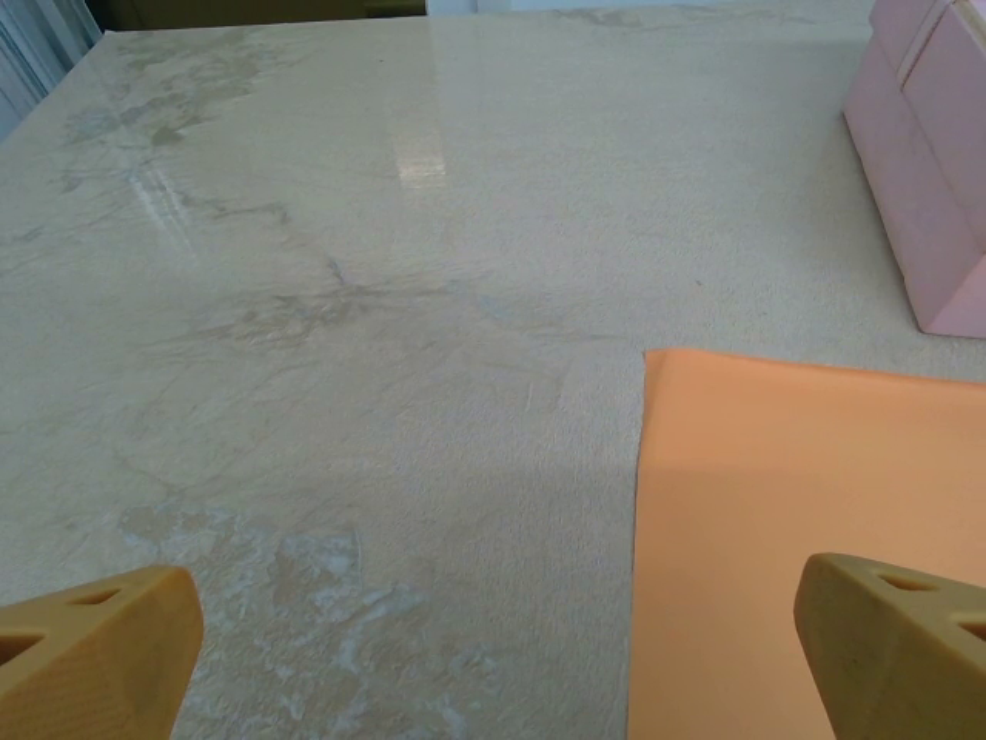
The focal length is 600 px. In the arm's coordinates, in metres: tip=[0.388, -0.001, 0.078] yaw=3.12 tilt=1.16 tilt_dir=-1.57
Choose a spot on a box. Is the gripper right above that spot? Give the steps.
Box: at (931, 171)
Where the gripper would land: (504, 681)
Offset right in the image ~ 0.148 m
Offset up in the image ~ 0.145 m
Image right, in the arm's axes = (cos(yaw), sin(yaw)) = (cos(3.12), sin(3.12)) = (-1.000, 0.022)
Image up, in the arm's axes = (-sin(yaw), cos(yaw)) = (-0.022, -1.000)
Move = offset right * image right + offset up * image up = 0.148 * (-1.000, 0.022) + 0.145 * (-0.022, -1.000) = (-0.151, -0.142) m
Target = tip + move = (0.388, -0.001) + (-0.151, -0.142) = (0.237, -0.143) m
Distance to move = sqrt((-0.151)**2 + (-0.142)**2) = 0.207 m
Lined up (within 0.02 m)? 0.207 >= 0.02, so no
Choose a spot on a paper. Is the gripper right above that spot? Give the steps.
Paper: at (801, 540)
Where the gripper would land: (504, 681)
Offset right in the image ~ 0.079 m
Offset up in the image ~ 0.033 m
Image right, in the arm's axes = (cos(yaw), sin(yaw)) = (cos(3.12), sin(3.12)) = (-1.000, 0.022)
Image up, in the arm's axes = (-sin(yaw), cos(yaw)) = (-0.022, -1.000)
Move = offset right * image right + offset up * image up = 0.079 * (-1.000, 0.022) + 0.033 * (-0.022, -1.000) = (-0.080, -0.031) m
Target = tip + move = (0.388, -0.001) + (-0.080, -0.031) = (0.308, -0.032) m
Distance to move = sqrt((-0.080)**2 + (-0.031)**2) = 0.086 m
Lined up (within 0.02 m)? 0.086 >= 0.02, so no
